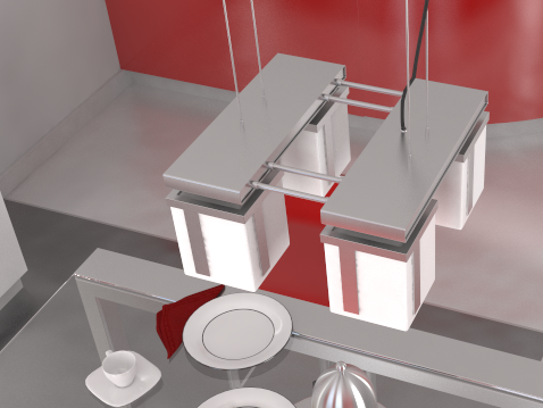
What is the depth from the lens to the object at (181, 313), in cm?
203.4
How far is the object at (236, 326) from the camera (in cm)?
199.0
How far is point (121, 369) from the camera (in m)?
1.859
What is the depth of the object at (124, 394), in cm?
189.8
